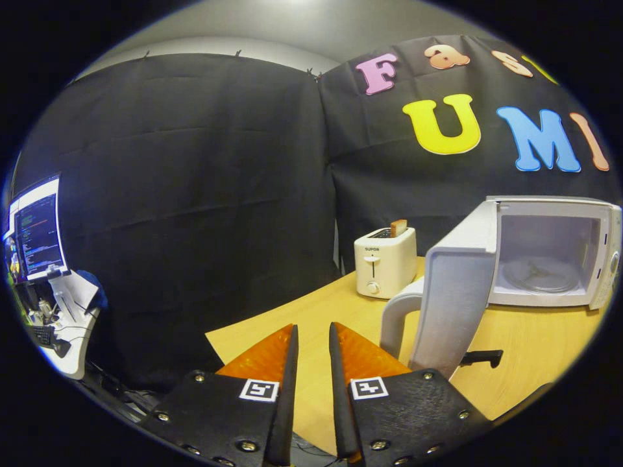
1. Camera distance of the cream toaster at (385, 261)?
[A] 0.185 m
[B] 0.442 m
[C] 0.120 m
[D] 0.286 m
B
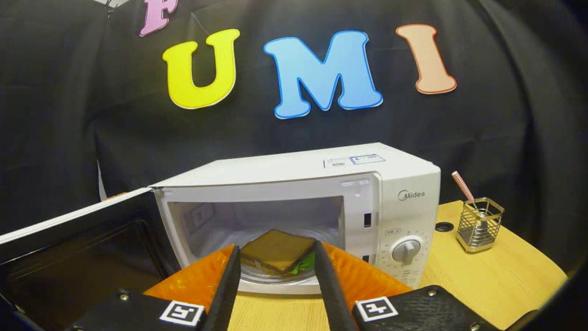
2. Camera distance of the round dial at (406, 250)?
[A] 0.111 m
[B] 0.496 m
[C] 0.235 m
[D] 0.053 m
C
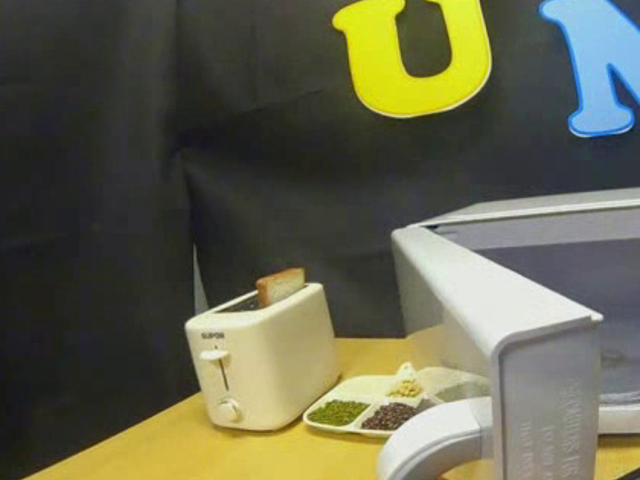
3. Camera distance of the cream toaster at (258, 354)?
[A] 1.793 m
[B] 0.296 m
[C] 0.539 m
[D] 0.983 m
C
